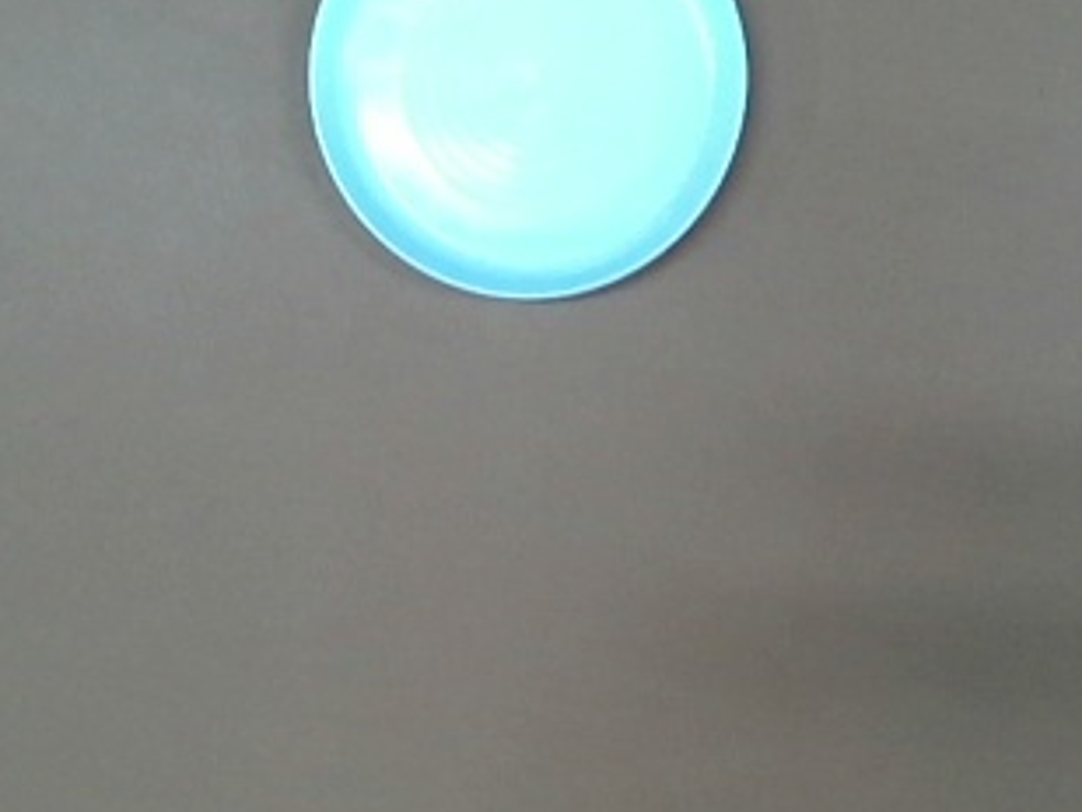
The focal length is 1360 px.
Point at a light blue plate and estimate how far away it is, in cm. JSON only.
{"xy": [526, 29], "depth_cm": 57.9}
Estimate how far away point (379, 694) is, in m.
0.619
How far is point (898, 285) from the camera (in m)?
0.598
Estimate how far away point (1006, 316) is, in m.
0.599
